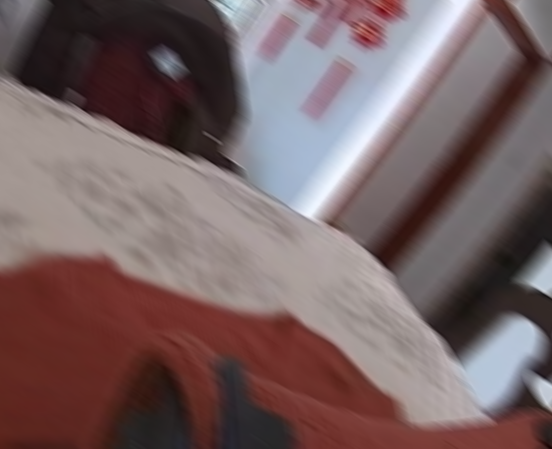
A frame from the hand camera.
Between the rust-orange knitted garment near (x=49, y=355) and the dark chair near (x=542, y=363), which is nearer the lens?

rust-orange knitted garment

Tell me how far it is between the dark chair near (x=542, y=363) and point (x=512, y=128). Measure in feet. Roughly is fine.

9

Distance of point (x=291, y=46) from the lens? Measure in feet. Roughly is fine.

11

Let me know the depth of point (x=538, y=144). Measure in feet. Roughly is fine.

10

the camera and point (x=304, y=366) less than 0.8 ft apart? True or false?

false

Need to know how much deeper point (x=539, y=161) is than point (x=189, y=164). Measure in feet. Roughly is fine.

8

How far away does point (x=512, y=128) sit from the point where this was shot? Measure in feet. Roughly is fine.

10

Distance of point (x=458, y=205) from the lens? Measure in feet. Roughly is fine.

11

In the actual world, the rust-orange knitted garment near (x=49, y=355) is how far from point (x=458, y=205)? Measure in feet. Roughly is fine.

11

